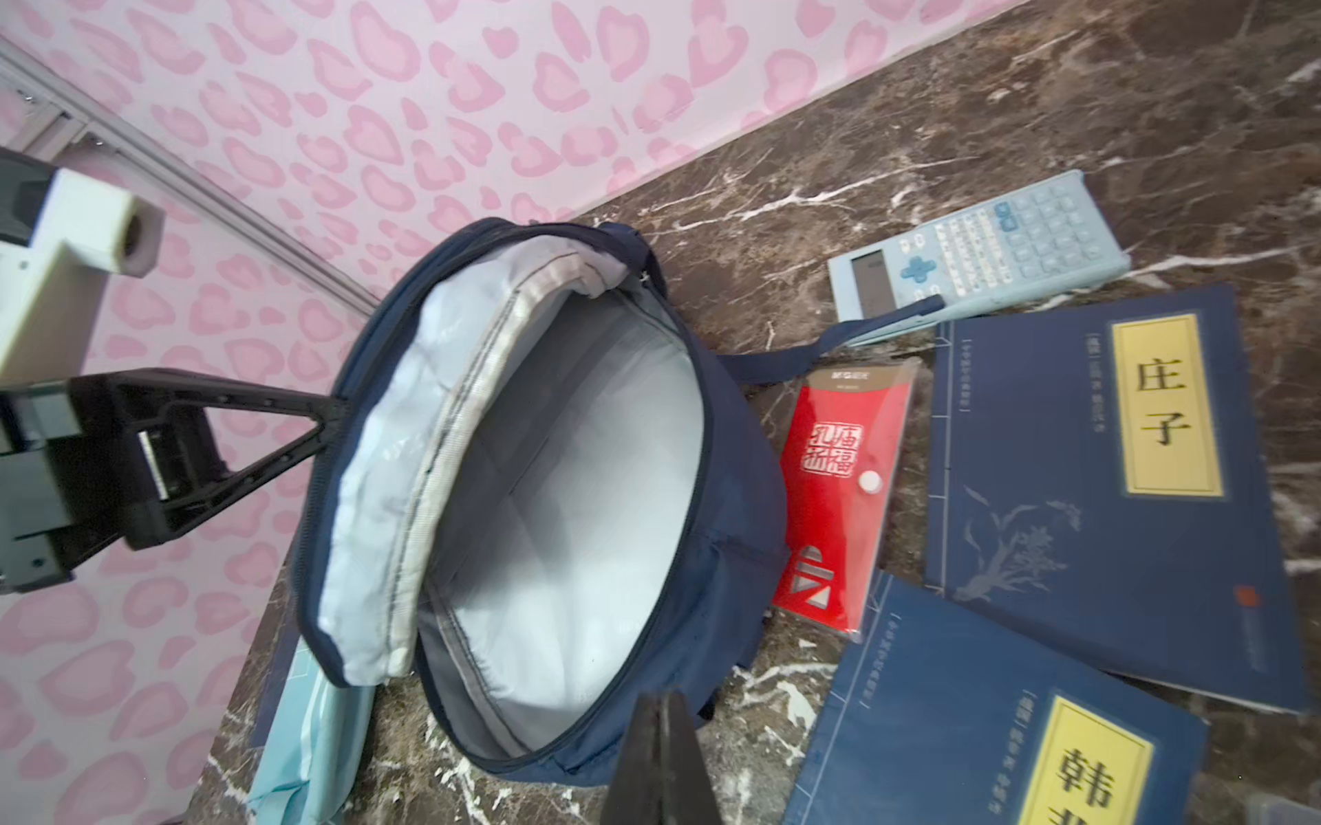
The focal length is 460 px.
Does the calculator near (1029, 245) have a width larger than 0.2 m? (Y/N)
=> N.
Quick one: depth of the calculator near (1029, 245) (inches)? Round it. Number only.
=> 12
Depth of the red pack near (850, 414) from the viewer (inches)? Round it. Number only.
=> 13
